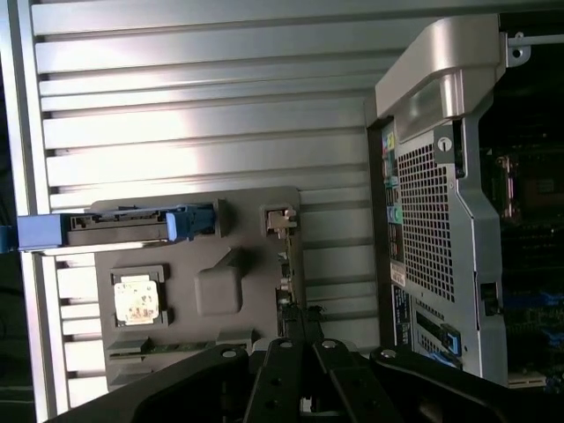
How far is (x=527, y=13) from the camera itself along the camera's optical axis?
0.201m

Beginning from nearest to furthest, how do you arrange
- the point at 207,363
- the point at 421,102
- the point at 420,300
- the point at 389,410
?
the point at 389,410 → the point at 207,363 → the point at 421,102 → the point at 420,300

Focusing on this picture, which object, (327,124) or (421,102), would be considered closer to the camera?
(421,102)

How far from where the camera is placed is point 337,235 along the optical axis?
370 mm

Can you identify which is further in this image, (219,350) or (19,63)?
(19,63)

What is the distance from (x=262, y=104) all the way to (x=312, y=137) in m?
0.063

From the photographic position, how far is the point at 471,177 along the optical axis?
0.217m

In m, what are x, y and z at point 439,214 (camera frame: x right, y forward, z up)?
(0.113, 0.247, 0.001)

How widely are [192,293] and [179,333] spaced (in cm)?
4.5

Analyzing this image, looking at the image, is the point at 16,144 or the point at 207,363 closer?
the point at 207,363

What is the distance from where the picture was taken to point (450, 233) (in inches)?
8.99

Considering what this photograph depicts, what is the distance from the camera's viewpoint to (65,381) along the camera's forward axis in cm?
37.2

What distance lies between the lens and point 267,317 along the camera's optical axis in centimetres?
36.6

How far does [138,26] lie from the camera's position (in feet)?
1.190

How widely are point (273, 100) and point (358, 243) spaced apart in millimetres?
177

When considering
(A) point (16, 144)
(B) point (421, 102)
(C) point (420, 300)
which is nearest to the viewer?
(B) point (421, 102)

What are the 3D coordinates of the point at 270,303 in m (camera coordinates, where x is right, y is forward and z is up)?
(-0.012, 0.366, -0.092)

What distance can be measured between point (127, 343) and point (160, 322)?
0.042 meters

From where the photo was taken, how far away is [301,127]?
36.7 centimetres

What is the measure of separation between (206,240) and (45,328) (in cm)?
20.1

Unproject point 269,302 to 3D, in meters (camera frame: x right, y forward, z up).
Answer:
(-0.013, 0.366, -0.092)

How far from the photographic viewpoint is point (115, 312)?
1.165ft

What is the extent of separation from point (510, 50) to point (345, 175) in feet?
0.615
